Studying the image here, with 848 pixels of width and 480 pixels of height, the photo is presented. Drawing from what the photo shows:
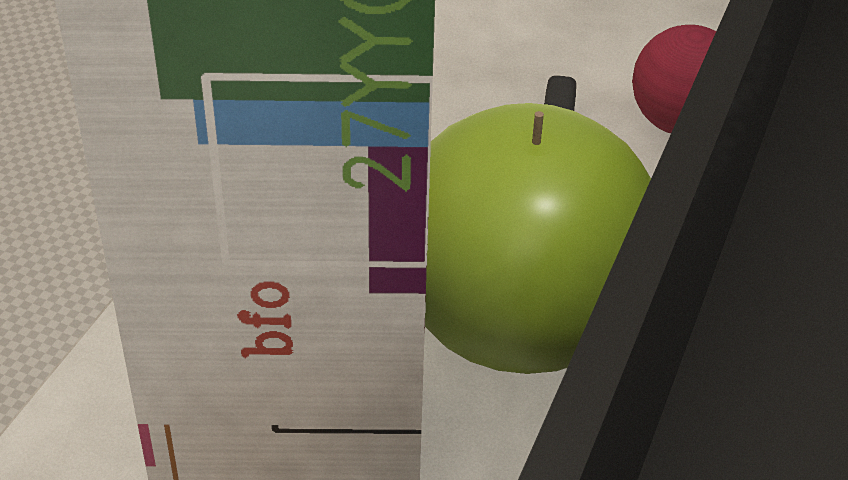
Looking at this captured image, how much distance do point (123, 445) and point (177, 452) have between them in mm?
81

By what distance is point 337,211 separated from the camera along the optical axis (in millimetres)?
281

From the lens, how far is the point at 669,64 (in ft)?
1.607

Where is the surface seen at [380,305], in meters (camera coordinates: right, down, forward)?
(-0.009, 0.014, 0.300)

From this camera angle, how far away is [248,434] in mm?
331

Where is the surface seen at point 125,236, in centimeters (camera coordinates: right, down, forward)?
(-6.0, -0.1, 28.5)

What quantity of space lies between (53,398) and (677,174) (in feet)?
0.679

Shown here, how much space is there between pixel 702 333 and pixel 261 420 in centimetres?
17.1

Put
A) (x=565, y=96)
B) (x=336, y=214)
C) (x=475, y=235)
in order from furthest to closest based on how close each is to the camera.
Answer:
(x=565, y=96) → (x=475, y=235) → (x=336, y=214)

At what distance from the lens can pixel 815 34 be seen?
557mm

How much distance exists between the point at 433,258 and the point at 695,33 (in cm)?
15.6

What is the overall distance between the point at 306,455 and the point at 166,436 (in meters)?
0.033

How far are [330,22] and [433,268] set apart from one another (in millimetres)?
154

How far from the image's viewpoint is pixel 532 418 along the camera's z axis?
1.382ft

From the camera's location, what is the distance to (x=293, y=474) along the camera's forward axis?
1.123 ft

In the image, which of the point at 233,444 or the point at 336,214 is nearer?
the point at 336,214

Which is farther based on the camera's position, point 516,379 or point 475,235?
point 516,379

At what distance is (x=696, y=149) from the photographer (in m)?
0.326

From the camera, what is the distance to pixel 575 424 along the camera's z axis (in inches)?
10.57

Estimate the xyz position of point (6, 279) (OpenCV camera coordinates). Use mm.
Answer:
(-421, 40, 1424)

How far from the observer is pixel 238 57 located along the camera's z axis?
25.4 centimetres

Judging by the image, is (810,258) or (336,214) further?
(810,258)

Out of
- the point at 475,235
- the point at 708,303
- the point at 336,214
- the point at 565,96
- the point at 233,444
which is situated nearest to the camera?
the point at 336,214
